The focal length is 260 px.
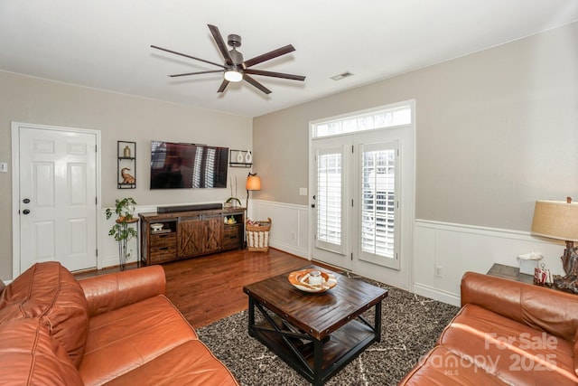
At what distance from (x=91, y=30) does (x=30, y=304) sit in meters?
2.40

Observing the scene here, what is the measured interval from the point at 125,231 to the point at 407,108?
176 inches

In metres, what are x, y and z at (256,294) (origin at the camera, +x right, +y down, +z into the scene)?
(-0.27, 0.83, 2.16)

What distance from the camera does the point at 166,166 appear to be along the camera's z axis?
4.62 meters

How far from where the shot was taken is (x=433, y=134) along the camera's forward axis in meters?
3.06

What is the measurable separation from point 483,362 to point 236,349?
1687 millimetres

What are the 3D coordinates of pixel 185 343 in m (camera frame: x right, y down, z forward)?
(-0.60, 0.87, 1.53)

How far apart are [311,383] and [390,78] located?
3433 mm

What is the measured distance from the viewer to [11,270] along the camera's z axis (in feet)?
11.5

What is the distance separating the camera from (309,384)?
1.80 meters

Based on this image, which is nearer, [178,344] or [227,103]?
[178,344]

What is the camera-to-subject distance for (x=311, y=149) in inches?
178

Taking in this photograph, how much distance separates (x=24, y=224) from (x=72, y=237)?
549mm

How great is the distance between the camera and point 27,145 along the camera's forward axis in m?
3.54

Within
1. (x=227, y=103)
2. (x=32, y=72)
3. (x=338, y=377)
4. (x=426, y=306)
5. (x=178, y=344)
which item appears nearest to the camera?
(x=178, y=344)

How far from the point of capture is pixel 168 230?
14.3 feet

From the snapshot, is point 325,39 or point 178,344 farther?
point 325,39

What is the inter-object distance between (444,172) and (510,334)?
183 cm

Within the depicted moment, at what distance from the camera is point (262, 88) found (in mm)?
2686

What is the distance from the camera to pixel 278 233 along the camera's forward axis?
17.2 feet

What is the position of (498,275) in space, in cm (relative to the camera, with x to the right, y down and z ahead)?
(180, 71, 226)

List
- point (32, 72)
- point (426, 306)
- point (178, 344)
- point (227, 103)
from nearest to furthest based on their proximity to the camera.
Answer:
point (178, 344), point (426, 306), point (32, 72), point (227, 103)

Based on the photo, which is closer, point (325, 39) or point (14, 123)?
point (325, 39)
